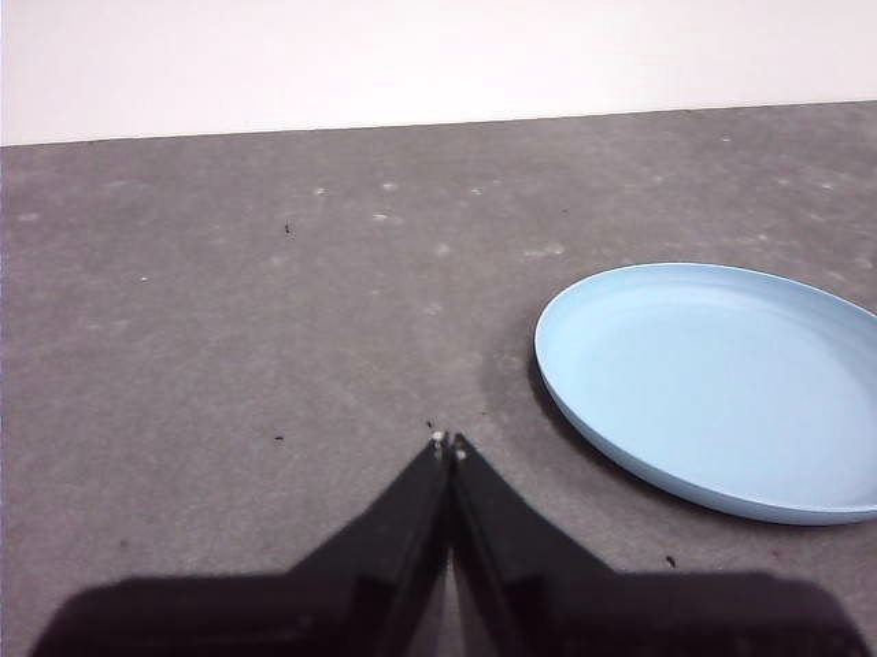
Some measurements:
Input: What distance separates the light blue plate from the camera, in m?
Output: 0.329 m
